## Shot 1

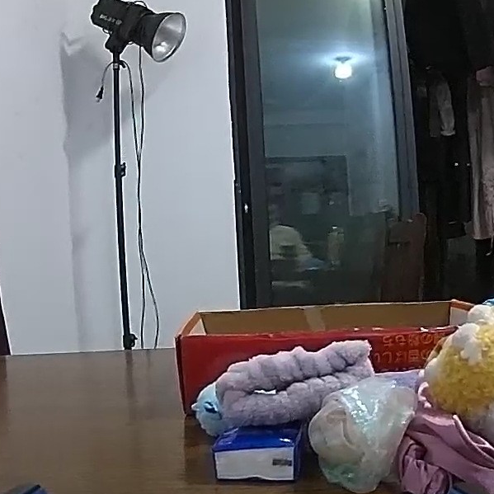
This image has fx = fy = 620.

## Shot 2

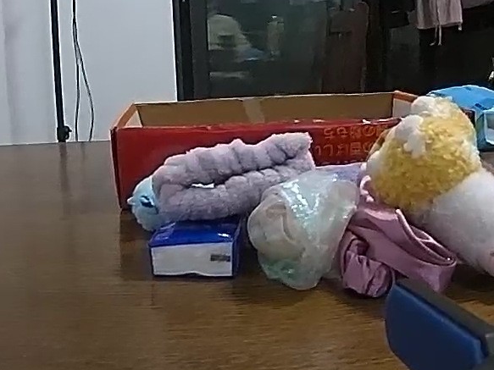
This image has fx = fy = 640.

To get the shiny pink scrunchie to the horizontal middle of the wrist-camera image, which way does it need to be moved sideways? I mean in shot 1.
Left

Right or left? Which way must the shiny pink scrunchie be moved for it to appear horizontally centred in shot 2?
Left

